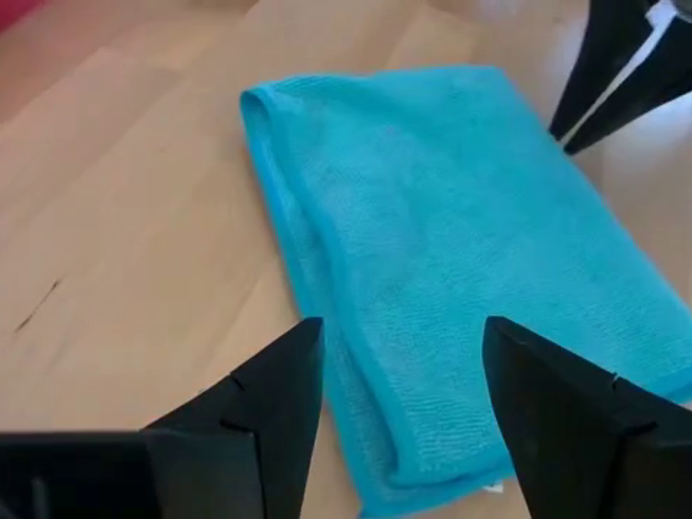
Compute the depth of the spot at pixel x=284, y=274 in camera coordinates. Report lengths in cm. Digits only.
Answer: 19.9
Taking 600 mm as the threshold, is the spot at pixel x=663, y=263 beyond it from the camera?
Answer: no
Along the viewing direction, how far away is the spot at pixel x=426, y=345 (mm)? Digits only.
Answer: 177
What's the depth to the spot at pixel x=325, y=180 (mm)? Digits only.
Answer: 212
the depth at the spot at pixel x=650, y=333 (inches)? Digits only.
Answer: 7.5
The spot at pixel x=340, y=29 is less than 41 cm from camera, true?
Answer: yes
